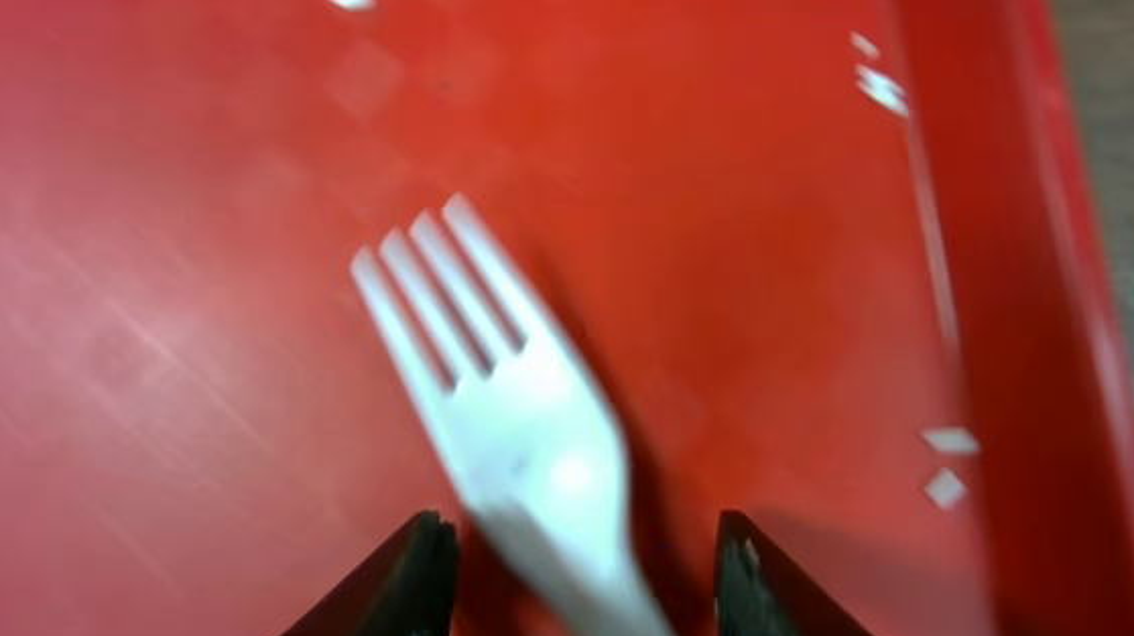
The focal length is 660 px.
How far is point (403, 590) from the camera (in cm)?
7.3
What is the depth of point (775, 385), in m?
0.104
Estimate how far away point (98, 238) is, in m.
0.113
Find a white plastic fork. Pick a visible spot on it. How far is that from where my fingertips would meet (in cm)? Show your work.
Where the fingertips would meet: at (578, 548), depth ~ 9.5 cm
White plastic fork: at (525, 435), depth ~ 9.5 cm
Forward = object depth - fingertip depth = 9.5 - 9.5 = 0.0 cm
Right of the fingertips ~ -0.8 cm
Down from the fingertips ~ -1.6 cm
Total distance = sqrt(forward**2 + right**2 + down**2) = sqrt(0.0**2 + (-0.8)**2 + (-1.6)**2) = 1.8 cm
